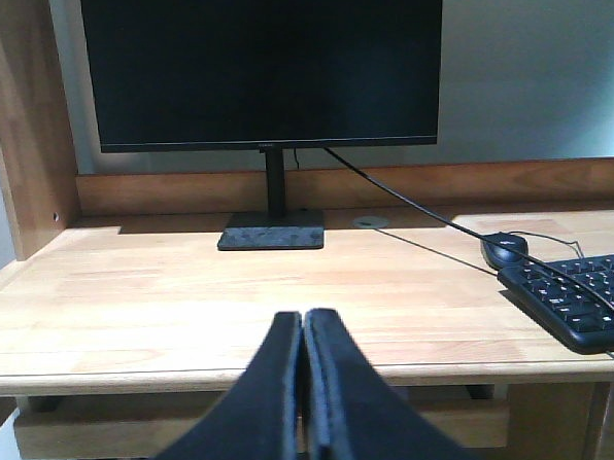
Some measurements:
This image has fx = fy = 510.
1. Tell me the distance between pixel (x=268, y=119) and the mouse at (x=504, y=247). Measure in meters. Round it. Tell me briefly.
Close to 0.40 meters.
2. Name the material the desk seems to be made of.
Light-coloured wood
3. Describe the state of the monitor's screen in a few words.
Dark and blank
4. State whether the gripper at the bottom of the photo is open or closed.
The gripper appears to be closed.
